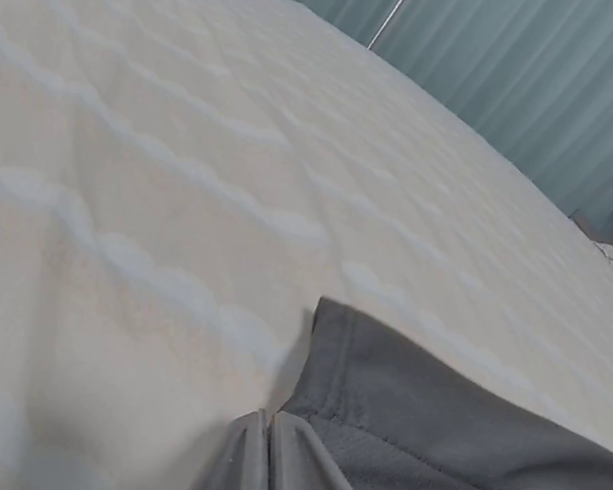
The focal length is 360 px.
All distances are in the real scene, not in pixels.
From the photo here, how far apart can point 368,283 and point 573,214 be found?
1.985 meters

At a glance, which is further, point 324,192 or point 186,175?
point 324,192

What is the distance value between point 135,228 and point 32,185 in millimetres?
48

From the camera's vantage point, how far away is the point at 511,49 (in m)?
1.251

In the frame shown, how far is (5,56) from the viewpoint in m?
0.155

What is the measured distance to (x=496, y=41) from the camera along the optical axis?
124.7cm

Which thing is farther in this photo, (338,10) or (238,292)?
(338,10)

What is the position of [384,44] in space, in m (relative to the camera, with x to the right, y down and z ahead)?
(0.335, -0.818, 1.340)

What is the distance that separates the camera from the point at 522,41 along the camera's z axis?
1.224 m

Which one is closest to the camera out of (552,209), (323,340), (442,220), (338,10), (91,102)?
(323,340)

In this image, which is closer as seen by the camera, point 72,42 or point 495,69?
point 72,42

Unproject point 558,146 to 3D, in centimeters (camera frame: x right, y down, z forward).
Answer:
(117.5, -44.2, 144.8)

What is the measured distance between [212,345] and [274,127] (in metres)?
0.199

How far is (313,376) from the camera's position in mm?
132

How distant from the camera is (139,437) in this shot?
0.091m

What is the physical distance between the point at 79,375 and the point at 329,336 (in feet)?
0.312

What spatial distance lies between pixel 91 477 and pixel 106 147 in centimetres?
15.0

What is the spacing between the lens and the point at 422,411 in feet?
0.495

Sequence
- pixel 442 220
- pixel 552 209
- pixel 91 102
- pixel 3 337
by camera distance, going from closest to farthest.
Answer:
1. pixel 3 337
2. pixel 91 102
3. pixel 442 220
4. pixel 552 209

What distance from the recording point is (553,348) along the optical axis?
318 mm

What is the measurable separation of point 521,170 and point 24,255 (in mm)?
1864

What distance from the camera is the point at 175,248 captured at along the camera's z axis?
0.479 ft

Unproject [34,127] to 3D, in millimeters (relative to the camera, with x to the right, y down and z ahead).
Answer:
(-133, -58, 140)
